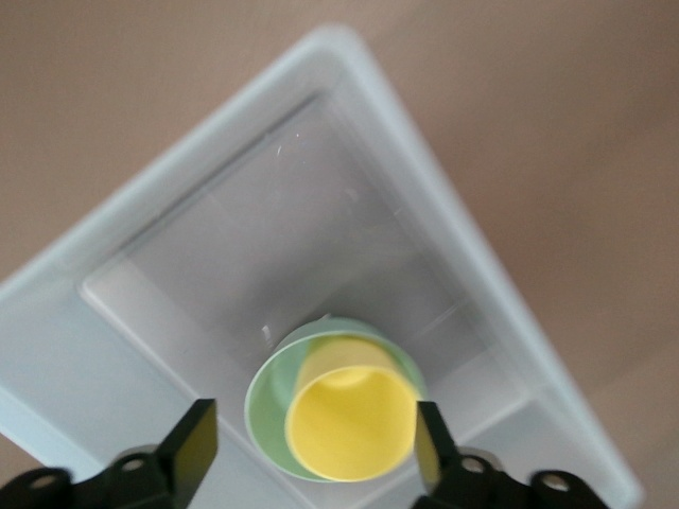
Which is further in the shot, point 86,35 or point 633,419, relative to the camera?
point 633,419

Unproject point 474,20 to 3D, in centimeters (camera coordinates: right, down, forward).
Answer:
(8.2, -14.9, 25.4)

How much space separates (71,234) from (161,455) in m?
0.113

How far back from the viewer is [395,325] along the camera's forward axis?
0.312 meters

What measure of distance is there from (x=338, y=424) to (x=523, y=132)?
230mm

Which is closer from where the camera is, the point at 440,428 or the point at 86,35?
the point at 440,428

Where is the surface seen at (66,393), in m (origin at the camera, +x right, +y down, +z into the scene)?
(-0.164, 0.080, 0.242)

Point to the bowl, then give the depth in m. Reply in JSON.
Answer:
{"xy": [268, 395], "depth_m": 0.272}

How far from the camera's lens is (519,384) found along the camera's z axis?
1.114ft

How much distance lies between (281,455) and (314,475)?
0.99 inches

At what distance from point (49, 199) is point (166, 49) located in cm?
12.4

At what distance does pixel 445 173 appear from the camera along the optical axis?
0.924 feet

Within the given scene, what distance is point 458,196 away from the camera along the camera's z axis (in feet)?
0.943

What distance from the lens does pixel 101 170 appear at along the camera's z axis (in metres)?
0.263

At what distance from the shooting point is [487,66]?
26.3 cm

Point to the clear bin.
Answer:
(266, 233)

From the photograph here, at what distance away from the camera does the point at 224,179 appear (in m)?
0.270

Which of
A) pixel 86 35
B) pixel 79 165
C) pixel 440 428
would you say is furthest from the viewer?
pixel 79 165

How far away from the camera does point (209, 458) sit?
0.148m

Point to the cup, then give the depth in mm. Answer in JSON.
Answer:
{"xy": [350, 424], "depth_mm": 261}
